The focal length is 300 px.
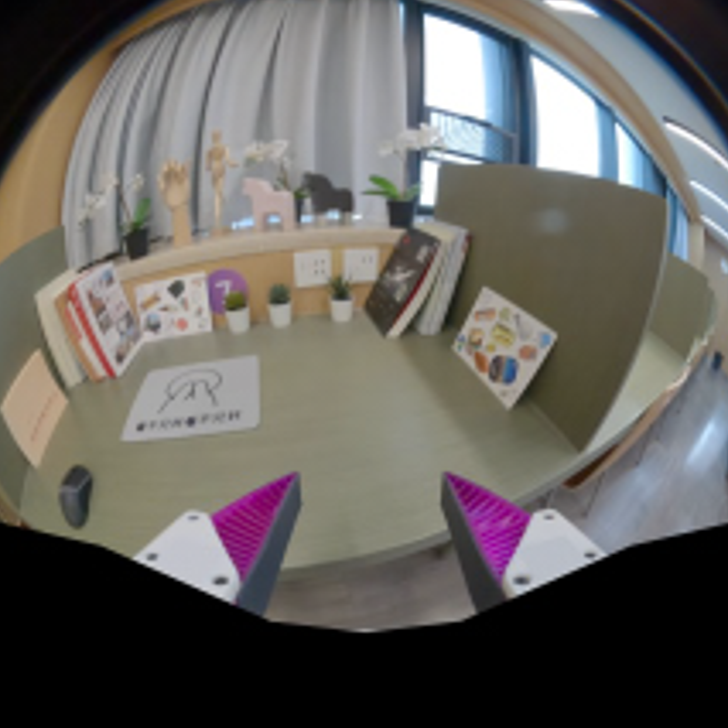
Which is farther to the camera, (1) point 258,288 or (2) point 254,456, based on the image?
(1) point 258,288

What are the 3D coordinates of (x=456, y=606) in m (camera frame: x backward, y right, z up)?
(-0.702, 0.305, -0.811)

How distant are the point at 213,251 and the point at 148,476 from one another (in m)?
0.502

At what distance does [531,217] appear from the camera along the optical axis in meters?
0.391

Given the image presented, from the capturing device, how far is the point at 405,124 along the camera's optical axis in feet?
2.654

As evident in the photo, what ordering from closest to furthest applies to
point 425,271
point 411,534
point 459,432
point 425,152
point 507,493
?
point 411,534 → point 507,493 → point 459,432 → point 425,271 → point 425,152

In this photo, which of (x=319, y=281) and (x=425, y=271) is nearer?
(x=425, y=271)

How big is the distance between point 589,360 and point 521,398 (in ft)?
0.528

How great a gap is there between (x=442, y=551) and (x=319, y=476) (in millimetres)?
809

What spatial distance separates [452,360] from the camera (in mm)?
575

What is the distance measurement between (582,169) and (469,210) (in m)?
1.027

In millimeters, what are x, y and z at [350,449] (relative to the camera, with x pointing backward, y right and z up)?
(-389, -18, -114)

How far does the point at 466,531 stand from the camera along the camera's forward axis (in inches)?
3.87

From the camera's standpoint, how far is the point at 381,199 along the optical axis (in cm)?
99.2

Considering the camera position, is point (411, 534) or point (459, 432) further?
point (459, 432)

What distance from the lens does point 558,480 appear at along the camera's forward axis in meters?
0.349

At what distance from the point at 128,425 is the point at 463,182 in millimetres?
806

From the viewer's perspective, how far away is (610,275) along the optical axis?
27.7 cm

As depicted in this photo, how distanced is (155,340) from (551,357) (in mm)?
864

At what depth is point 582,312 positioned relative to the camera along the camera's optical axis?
0.337 metres

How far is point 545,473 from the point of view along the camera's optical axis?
0.341m

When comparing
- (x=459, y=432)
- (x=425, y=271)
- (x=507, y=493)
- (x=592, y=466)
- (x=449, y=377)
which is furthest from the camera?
(x=592, y=466)

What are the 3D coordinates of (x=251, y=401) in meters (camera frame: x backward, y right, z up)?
(-0.459, -0.183, -0.061)
